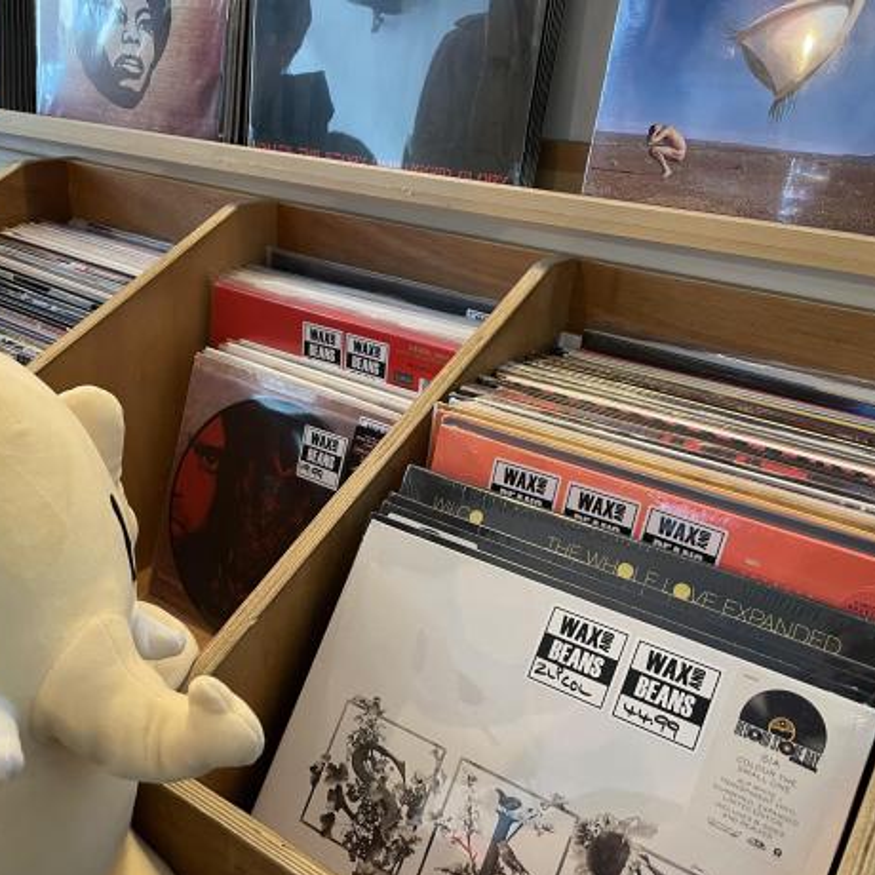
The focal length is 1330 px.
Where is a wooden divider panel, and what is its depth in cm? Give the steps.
Pixel: (158, 349)
Endpoints: (139, 565), (227, 208)
Size in the image = √((227 - 139)² + (565 - 208)²) = 368 px
Physical size ≈ 29.6 cm
Distance from the camera = focal length · physical size / size in the image = 1330 · 29.6 / 368 = 107.0 cm
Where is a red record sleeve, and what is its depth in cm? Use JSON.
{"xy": [689, 529], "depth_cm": 80.0}
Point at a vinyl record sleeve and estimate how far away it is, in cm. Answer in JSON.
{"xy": [634, 602], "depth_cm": 77.5}
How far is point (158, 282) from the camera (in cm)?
104.4
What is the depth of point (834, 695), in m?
0.724
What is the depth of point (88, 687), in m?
0.617
